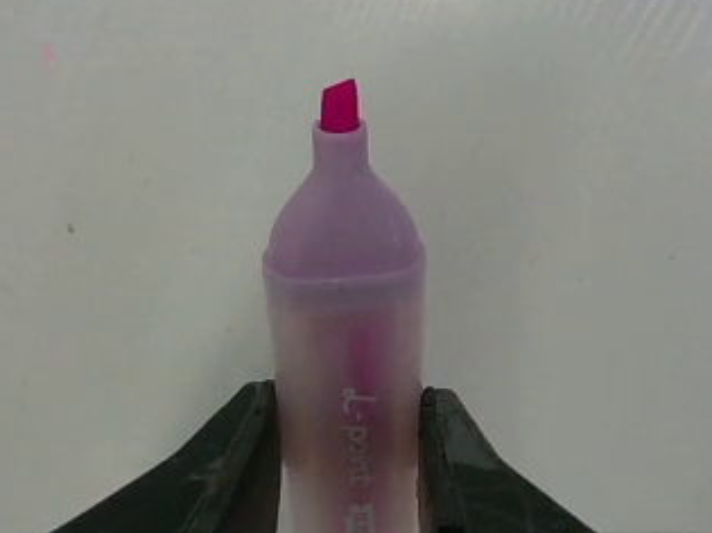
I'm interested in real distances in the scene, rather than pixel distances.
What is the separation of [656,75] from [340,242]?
5.85 inches

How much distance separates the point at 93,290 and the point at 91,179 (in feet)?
0.109

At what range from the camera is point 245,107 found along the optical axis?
0.814 feet

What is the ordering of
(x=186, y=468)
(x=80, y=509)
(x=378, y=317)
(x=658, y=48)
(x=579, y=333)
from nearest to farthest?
(x=186, y=468), (x=378, y=317), (x=658, y=48), (x=579, y=333), (x=80, y=509)

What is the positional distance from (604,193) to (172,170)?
0.400 feet

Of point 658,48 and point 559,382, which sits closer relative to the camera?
point 658,48

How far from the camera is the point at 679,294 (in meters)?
0.253

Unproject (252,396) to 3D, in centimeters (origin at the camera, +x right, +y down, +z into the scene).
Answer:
(-1.6, 2.1, 13.9)

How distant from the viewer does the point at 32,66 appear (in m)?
0.249

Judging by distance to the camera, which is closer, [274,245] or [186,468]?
[186,468]

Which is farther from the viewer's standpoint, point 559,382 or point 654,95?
point 559,382

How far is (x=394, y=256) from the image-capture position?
127 mm

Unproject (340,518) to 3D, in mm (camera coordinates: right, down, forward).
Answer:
(-3, 43, 151)

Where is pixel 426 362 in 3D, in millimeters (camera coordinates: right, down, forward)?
(21, 29, 264)

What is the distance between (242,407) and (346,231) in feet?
0.103

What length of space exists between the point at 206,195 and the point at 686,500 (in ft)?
0.569

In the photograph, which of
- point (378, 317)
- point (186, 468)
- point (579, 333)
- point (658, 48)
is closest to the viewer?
point (186, 468)

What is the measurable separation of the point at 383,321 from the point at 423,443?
19mm

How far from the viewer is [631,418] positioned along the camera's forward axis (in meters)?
0.264

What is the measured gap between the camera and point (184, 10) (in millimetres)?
243

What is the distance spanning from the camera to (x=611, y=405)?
0.863ft

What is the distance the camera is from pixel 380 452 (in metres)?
0.144

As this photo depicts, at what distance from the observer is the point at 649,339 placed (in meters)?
0.257
